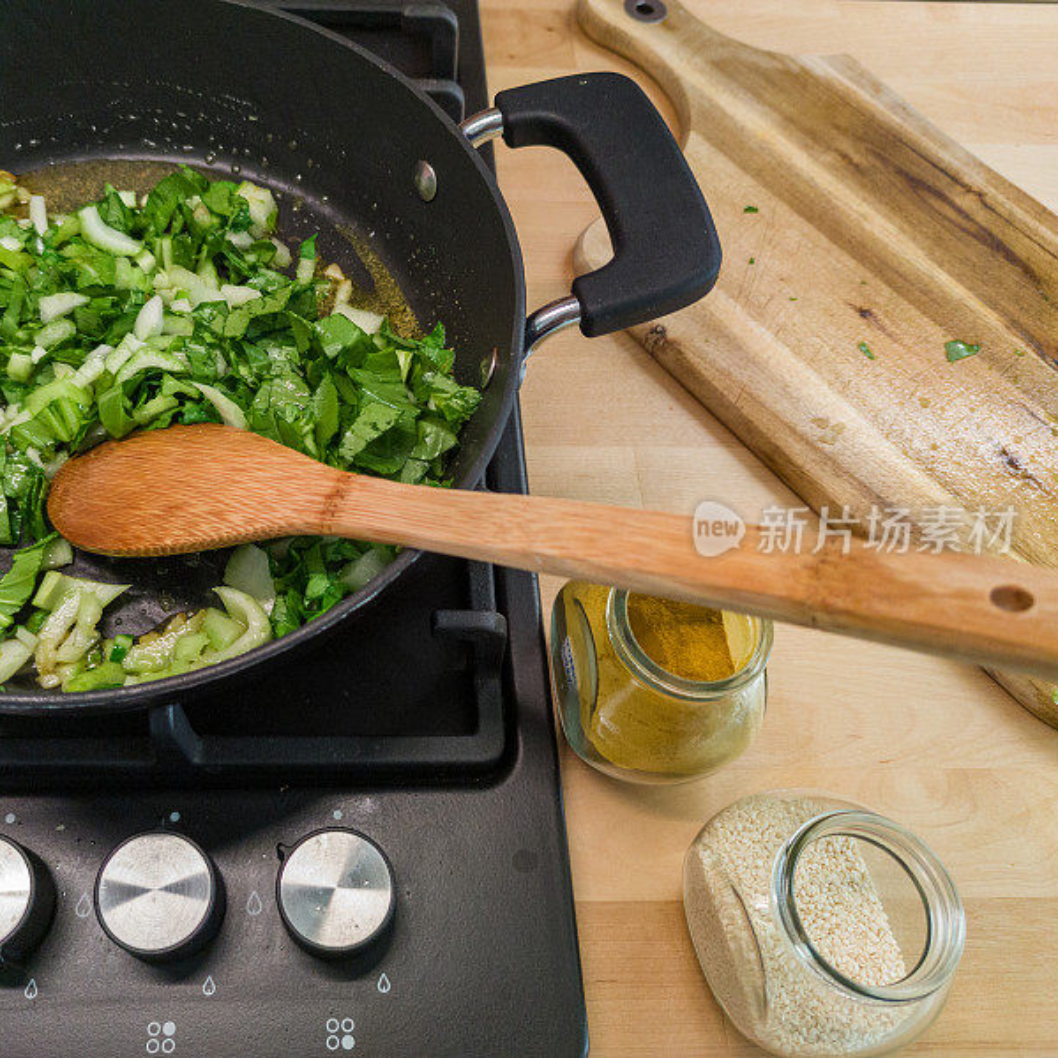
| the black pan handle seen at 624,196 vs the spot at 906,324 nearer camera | the black pan handle seen at 624,196 |
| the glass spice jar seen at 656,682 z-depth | 0.343 m |
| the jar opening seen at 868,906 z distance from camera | 0.340 m |
